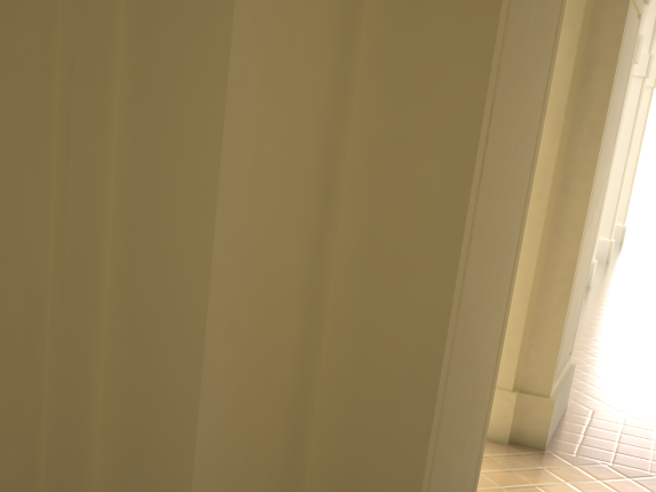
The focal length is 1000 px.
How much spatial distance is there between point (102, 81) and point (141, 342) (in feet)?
2.23

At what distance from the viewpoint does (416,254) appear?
3.53 meters

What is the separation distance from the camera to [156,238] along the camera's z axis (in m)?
2.74

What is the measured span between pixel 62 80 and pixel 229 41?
0.41 m

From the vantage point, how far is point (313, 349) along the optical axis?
358 centimetres

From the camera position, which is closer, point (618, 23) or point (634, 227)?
point (618, 23)

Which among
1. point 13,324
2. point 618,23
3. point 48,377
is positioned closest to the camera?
point 13,324

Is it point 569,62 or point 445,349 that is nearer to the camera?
point 445,349

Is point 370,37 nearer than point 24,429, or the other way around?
point 24,429

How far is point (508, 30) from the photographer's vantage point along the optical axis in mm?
3546

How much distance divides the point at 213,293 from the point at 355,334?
1.01 metres

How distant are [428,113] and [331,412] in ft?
3.69

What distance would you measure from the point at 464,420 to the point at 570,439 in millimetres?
4411

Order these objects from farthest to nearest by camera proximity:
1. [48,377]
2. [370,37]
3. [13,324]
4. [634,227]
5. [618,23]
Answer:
[634,227], [618,23], [370,37], [48,377], [13,324]

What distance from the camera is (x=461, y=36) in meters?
3.41

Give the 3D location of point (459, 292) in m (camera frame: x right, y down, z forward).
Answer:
(0.47, 0.16, 3.59)

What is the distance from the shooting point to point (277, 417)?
3349 millimetres

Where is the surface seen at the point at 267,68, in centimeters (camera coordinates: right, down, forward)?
(-16, -47, 284)

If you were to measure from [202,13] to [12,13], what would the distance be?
18.5 inches

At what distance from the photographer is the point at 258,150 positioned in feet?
9.40

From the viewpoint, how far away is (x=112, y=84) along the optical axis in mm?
2702

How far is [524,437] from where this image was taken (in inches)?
314

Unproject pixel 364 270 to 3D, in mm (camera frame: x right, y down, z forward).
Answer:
(131, 90, 3604)
